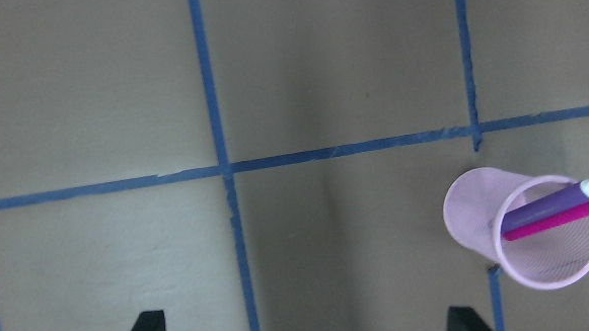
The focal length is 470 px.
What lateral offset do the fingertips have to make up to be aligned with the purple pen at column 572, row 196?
Looks like 213 mm right.
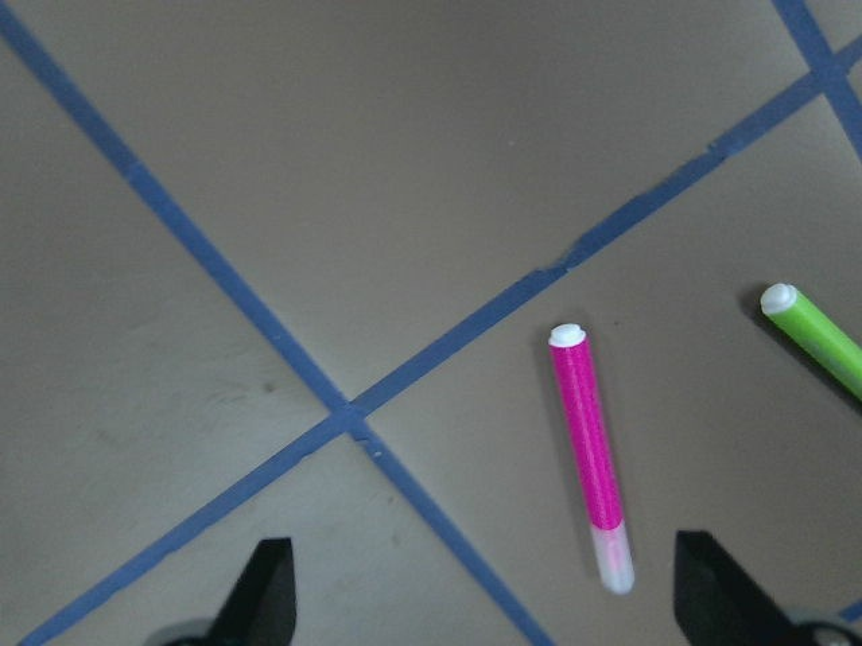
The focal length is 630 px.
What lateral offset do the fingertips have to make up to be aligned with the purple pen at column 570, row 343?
Looks like 44 mm right.
